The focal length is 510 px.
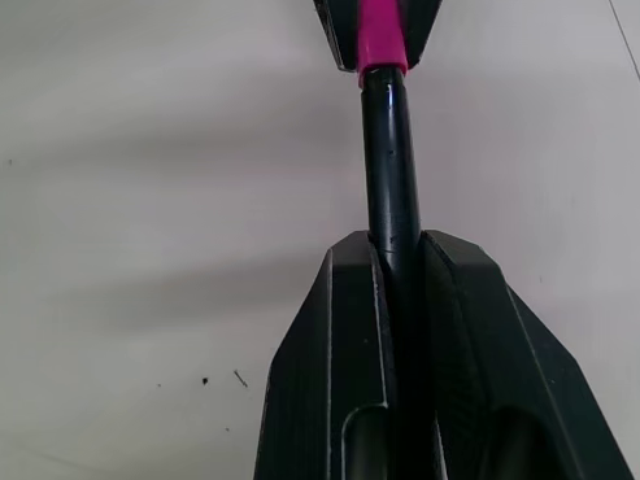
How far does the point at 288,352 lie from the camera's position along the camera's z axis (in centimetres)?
6.7

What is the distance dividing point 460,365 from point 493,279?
1.3cm

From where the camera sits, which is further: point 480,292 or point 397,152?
point 397,152

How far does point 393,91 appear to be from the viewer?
10.0 cm

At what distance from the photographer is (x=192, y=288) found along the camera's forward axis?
6.35 inches

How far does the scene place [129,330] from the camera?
153mm

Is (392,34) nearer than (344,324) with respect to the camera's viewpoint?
No

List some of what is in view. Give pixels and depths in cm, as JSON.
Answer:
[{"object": "cap", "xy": [377, 18], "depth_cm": 10.7}, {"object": "thin dark marker", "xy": [390, 179], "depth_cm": 9.4}]

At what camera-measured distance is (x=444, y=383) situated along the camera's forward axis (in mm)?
72

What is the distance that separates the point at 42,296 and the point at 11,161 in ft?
0.141

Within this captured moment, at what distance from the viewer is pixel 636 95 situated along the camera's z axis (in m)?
0.241

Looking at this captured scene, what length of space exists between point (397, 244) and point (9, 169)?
5.01 inches

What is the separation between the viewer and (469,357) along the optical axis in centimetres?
6.3

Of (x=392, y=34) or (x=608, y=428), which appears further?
(x=392, y=34)

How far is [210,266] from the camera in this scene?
0.164m

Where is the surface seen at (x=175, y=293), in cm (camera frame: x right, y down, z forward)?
(-4.5, 1.7, 15.9)

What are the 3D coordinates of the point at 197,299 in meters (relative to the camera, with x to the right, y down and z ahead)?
(-0.038, 0.018, 0.161)
